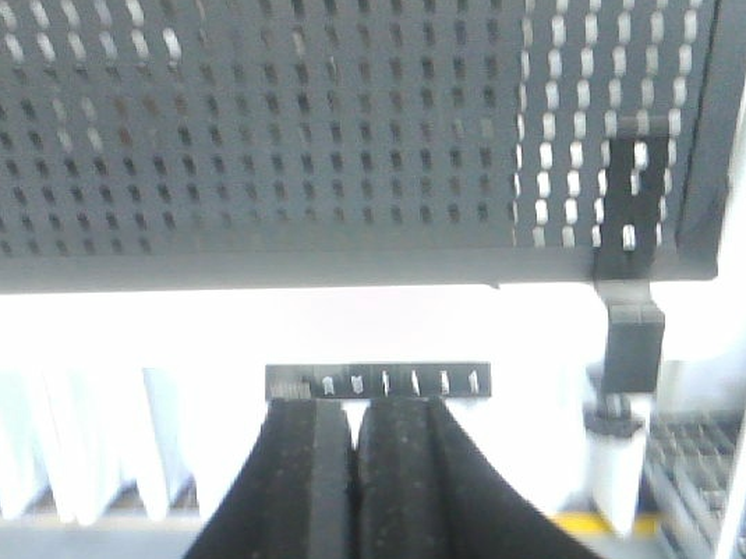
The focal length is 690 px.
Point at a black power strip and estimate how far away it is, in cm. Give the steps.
Location: (377, 379)
Edges: (265, 383), (491, 380)
Size in pixels = √((491 − 265)² + (383 − 380)²) = 226 px
Physical size ≈ 12.7 cm
Depth = focal length × physical size ÷ size in pixels = 690 × 12.7 ÷ 226 = 38.8 cm
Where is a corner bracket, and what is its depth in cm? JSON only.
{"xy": [635, 273], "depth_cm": 39.1}
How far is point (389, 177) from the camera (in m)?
0.377
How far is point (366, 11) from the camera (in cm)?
34.1
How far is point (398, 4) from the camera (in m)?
0.339
